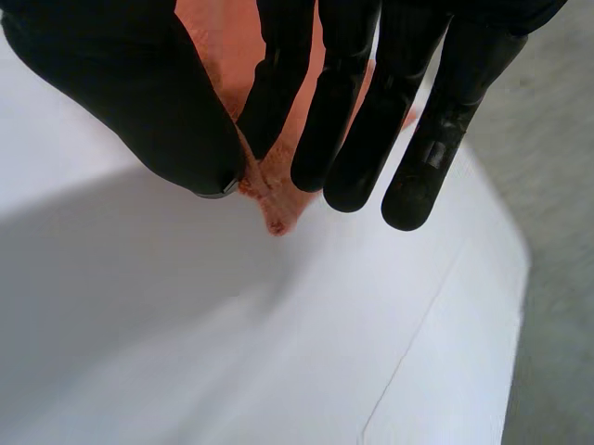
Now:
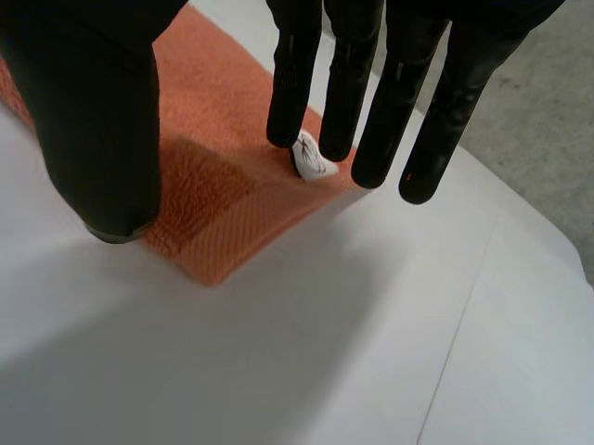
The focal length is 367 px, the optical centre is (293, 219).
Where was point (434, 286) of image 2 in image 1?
[376, 356]
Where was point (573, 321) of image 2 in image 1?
[491, 360]
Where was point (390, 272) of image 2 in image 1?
[339, 350]
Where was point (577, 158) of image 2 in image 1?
[564, 179]
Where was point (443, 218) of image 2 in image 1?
[408, 262]
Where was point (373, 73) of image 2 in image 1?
hidden
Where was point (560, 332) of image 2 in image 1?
[474, 377]
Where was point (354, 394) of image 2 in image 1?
out of view
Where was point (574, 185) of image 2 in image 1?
[551, 202]
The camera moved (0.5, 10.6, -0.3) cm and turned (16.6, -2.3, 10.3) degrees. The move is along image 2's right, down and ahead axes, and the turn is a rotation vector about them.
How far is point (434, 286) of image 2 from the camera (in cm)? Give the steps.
Same point in image 1: (376, 356)
Lens distortion: small
Without the rotation = (376, 356) rotated by (-16.6, 2.3, -10.3) degrees = (445, 475)
Disparity in y = 475 − 286 = 189 px
Pixels from centre = 475 − 219 = 256 px
Depth = (focal length × move down − pixels from centre × move ahead) ÷ disparity = (367 × 10.6 − 256 × (-0.3)) ÷ 189 = (3890.2 − (-76.8)) ÷ 189 = 3967 ÷ 189 = 21.0 cm
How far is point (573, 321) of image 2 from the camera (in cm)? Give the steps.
Same point in image 1: (491, 360)
Lens distortion: small
Without the rotation = (491, 360) rotated by (-16.6, 2.3, -10.3) degrees = (582, 457)
Disparity in y = 457 − 321 = 136 px
Pixels from centre = 457 − 219 = 238 px
Depth = (focal length × move down − pixels from centre × move ahead) ÷ disparity = (367 × 10.6 − 238 × (-0.3)) ÷ 136 = (3890.2 − (-71.4)) ÷ 136 = 3961.6 ÷ 136 = 29.1 cm
